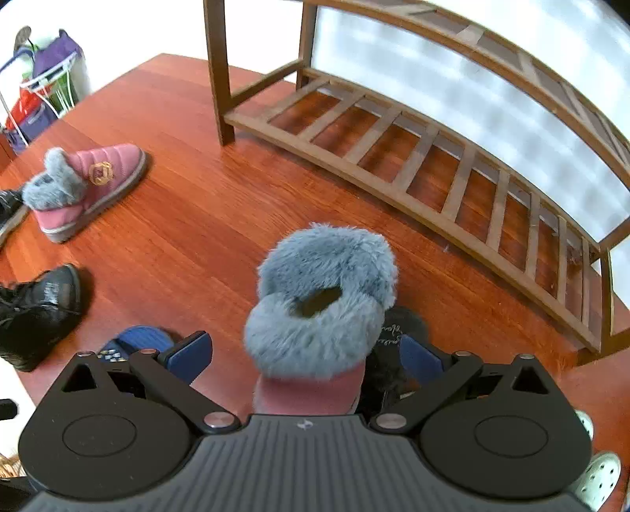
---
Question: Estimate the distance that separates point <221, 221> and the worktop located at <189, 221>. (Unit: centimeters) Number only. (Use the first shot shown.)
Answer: 4

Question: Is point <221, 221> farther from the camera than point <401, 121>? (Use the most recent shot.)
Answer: no

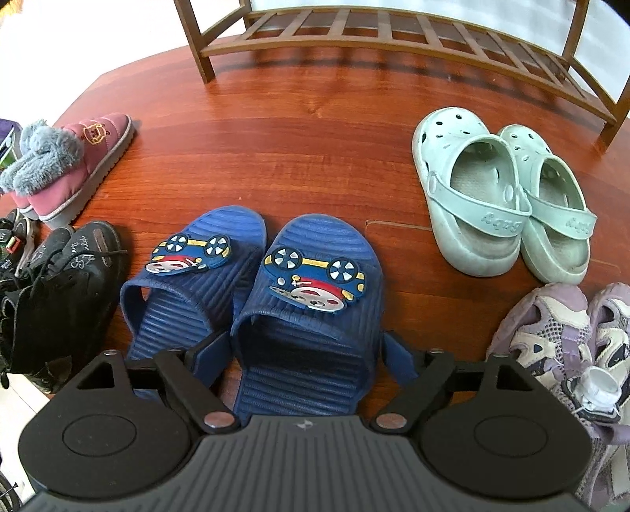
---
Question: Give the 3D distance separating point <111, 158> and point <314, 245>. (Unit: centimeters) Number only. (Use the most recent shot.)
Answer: 30

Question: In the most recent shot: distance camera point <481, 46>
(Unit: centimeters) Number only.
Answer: 39

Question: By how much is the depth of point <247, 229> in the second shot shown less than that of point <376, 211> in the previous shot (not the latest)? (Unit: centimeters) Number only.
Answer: 17

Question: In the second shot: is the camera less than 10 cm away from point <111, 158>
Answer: no

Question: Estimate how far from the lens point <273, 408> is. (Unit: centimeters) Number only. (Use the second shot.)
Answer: 13

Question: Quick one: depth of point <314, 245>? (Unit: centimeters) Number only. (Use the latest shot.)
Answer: 18

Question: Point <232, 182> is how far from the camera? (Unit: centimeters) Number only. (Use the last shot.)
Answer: 26

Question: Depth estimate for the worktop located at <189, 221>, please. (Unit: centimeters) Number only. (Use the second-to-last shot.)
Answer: 35

